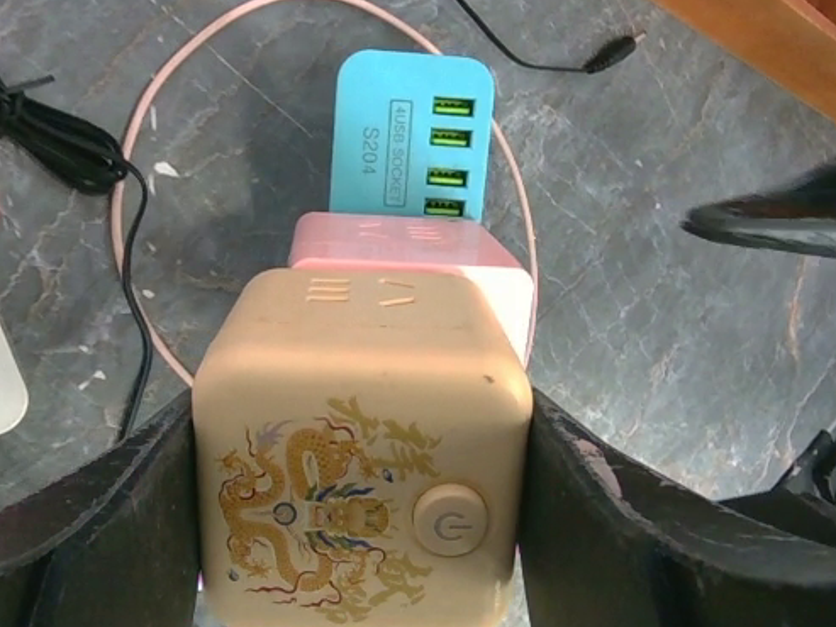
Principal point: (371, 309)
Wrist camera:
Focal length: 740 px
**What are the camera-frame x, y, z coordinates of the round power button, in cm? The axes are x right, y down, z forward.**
(1.3, 3.4, 12.1)

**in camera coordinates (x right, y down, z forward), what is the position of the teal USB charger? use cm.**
(1.2, -6.5, 22.2)

